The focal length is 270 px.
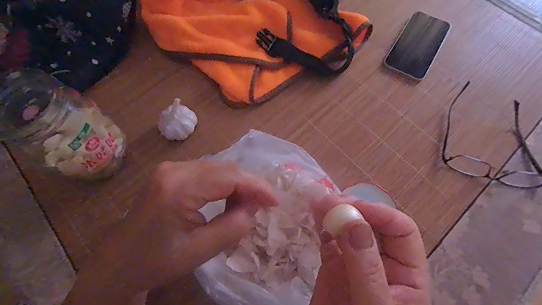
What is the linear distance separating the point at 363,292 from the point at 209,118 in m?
0.354

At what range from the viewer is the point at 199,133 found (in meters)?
0.434

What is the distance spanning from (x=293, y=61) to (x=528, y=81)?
1.310 feet

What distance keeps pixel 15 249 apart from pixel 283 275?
0.391 meters

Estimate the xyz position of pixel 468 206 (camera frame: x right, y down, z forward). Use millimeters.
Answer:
(276, 75, 380)

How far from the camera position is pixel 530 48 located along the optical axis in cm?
48.5

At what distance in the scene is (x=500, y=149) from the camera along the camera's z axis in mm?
412

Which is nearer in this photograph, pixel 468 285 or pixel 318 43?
pixel 468 285

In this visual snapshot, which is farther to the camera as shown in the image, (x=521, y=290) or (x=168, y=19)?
(x=168, y=19)

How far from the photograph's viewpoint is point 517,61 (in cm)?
47.5

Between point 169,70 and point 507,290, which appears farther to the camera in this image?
point 169,70

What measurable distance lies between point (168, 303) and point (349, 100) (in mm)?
397

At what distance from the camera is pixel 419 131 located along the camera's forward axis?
42.6 centimetres

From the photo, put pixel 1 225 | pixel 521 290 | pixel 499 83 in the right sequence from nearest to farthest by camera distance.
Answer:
pixel 521 290 < pixel 1 225 < pixel 499 83

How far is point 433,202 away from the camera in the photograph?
1.257 feet

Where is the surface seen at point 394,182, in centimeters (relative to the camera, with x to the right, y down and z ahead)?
(18.0, 4.4, 39.4)

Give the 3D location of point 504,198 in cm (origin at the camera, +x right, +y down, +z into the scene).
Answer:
(32.9, 6.5, 38.3)

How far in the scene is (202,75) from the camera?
47.1cm

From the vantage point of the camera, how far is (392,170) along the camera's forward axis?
0.401m

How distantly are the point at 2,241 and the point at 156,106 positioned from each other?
0.287 m

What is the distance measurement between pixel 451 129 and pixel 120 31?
1.915 ft

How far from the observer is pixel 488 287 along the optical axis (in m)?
0.340

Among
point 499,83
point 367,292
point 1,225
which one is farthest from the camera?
point 499,83
